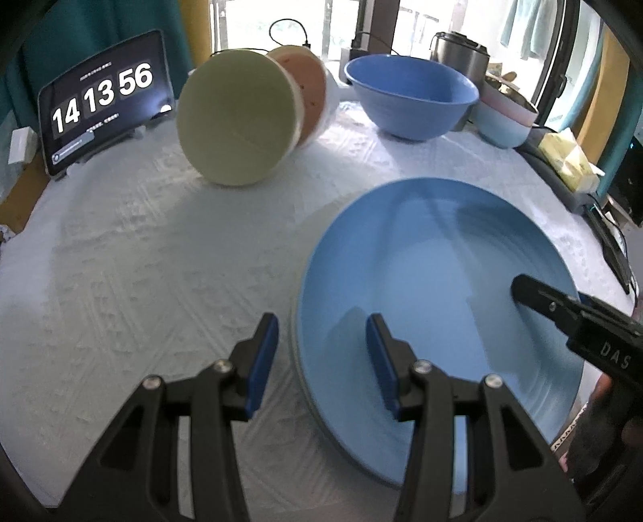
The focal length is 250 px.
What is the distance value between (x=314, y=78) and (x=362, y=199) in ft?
0.40

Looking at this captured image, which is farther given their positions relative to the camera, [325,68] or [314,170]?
[314,170]

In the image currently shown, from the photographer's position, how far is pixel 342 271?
137 mm

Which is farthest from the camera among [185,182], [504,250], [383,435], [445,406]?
[185,182]

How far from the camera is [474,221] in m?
0.16

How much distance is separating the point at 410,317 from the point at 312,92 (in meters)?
0.19

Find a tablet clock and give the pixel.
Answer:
(105, 100)

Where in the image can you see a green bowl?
(237, 117)

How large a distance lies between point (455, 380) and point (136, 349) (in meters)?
0.17

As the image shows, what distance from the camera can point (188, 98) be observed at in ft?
0.53

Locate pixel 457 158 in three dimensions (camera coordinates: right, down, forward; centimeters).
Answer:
(18.0, -13.3, 26.6)

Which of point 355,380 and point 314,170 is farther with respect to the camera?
point 314,170

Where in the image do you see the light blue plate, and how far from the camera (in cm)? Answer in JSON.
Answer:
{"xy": [434, 289], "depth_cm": 14.4}

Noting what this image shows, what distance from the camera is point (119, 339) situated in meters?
0.12

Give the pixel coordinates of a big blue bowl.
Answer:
(414, 96)

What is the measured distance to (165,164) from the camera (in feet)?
0.73

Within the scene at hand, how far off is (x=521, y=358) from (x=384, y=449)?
11.7cm

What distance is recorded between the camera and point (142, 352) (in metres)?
0.12

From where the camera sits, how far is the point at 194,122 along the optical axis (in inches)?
7.12

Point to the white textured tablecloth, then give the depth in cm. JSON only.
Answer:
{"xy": [141, 261], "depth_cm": 15.1}

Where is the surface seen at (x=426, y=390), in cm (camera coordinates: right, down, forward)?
(3.4, 4.2, 6.5)

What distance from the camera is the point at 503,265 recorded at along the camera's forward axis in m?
0.15
